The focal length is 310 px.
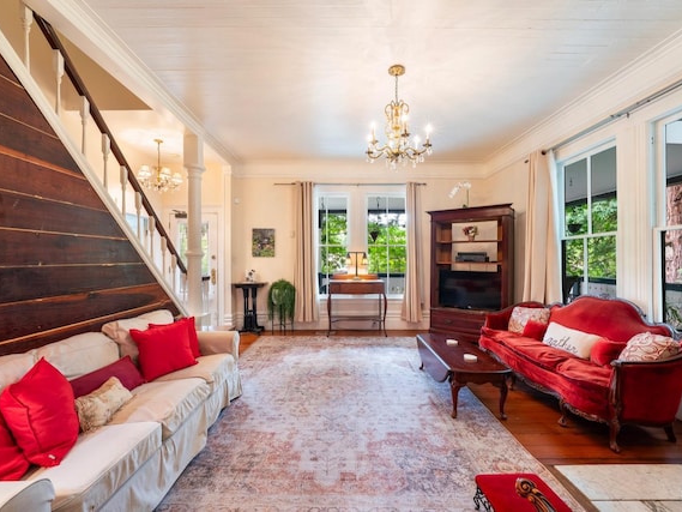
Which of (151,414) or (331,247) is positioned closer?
(151,414)

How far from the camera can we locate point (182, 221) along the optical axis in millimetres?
5521

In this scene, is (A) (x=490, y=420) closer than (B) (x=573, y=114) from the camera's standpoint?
Yes

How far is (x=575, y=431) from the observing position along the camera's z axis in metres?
2.32

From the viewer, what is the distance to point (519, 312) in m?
3.57

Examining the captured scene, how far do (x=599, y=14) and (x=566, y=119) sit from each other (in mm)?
1609

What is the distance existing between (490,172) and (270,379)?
185 inches

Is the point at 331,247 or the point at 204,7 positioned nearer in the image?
the point at 204,7

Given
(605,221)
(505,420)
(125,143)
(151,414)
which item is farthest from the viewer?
(125,143)

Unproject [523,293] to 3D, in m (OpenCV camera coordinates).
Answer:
(2.41, 0.49, 4.13)

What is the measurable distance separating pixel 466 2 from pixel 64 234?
3056 mm

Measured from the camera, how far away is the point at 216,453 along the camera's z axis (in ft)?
6.72

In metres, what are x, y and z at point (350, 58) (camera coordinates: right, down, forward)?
(0.08, -1.61, 2.53)

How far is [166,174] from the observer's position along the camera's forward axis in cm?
454

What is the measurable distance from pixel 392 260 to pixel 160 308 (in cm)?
372

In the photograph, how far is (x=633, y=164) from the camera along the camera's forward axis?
2.82 meters

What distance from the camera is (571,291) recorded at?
3676 mm

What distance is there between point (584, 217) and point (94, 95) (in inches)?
222

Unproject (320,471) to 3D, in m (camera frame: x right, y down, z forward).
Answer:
(-0.12, 1.31, 1.88)

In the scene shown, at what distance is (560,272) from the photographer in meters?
3.65

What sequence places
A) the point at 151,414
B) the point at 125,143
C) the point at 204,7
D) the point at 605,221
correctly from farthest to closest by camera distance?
the point at 125,143
the point at 605,221
the point at 204,7
the point at 151,414

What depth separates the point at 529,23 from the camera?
217 cm

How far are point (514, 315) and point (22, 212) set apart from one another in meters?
4.35
